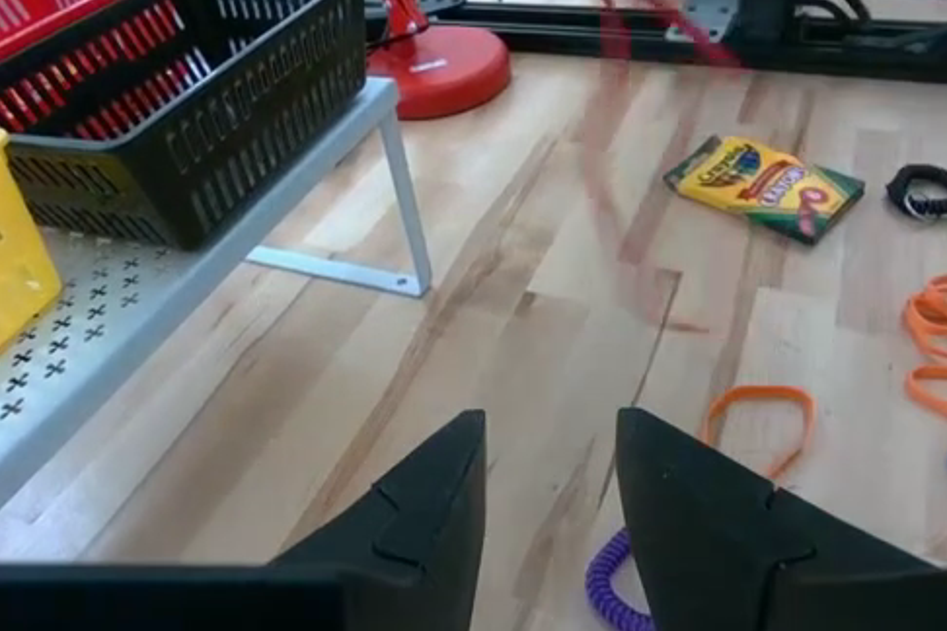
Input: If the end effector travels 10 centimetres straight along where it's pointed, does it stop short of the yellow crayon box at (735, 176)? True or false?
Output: true
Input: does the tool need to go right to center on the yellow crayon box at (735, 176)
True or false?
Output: true
